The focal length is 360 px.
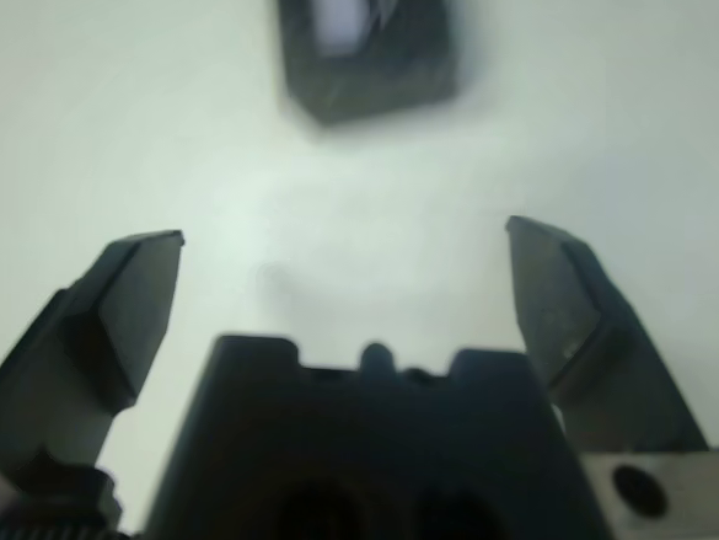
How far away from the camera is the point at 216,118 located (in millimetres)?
147

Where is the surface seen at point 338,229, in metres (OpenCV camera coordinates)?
(-0.008, -0.015, 0.131)

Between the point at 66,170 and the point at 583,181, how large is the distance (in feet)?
0.701

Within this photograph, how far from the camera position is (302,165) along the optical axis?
13.6 centimetres

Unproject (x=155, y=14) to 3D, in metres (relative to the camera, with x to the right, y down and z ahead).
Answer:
(-0.089, -0.112, 0.156)

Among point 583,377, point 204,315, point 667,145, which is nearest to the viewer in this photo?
point 583,377

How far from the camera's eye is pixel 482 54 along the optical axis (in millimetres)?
121

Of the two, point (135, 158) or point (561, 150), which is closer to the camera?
point (561, 150)

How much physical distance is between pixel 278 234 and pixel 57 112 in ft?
0.439

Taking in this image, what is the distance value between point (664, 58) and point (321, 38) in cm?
10.5

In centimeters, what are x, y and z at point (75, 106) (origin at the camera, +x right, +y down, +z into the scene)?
(-13.4, -7.7, 16.6)

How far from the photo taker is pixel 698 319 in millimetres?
101

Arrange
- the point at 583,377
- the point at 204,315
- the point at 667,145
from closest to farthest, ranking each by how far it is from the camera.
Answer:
the point at 583,377, the point at 667,145, the point at 204,315

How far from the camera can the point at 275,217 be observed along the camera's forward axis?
13.8 cm

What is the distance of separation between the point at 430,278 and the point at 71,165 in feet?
0.569

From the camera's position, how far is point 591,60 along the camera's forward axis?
0.366 feet

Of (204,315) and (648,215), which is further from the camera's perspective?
(204,315)

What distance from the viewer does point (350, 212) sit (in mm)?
130

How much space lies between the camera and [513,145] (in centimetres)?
11.6

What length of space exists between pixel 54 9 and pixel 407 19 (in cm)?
18.4

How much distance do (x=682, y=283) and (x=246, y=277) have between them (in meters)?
0.140

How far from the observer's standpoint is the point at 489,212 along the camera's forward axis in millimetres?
117

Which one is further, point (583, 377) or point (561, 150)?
point (561, 150)
